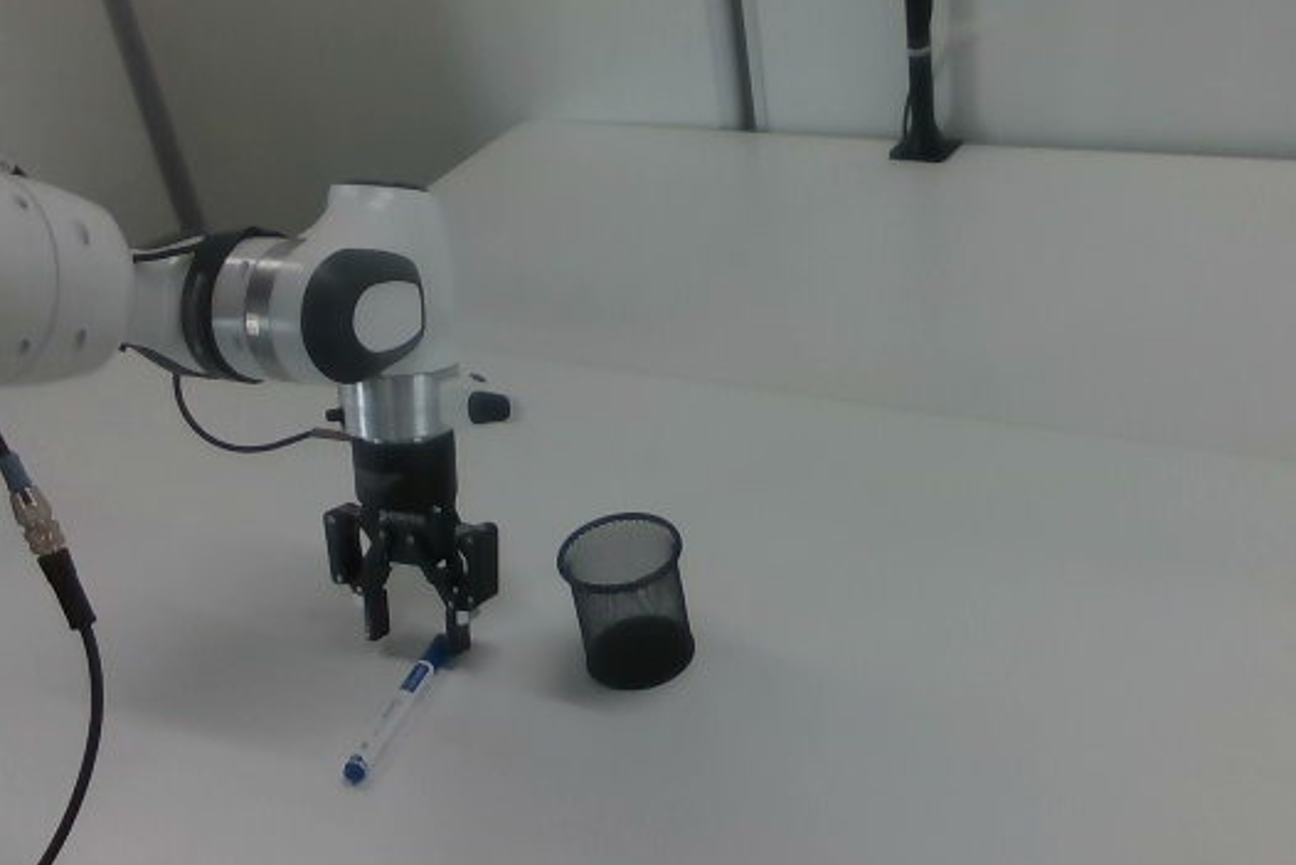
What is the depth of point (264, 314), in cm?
95.7
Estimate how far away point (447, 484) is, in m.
1.102
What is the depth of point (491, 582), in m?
1.119
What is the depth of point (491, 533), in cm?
110.7
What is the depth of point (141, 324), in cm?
96.1
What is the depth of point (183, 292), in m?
0.982
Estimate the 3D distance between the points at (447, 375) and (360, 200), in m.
0.140
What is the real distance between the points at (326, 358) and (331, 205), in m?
0.120
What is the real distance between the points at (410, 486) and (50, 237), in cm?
38.1
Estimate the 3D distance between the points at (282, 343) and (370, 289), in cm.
6.6
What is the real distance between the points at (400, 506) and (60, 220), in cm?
38.2
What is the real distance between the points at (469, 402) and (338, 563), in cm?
17.7
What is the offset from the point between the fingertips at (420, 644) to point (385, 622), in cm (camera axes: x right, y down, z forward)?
-3.0, -1.5, 1.6
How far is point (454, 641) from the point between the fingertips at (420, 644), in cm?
4.4
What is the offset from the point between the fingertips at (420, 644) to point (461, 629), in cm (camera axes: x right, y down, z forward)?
3.7, -1.5, -3.1
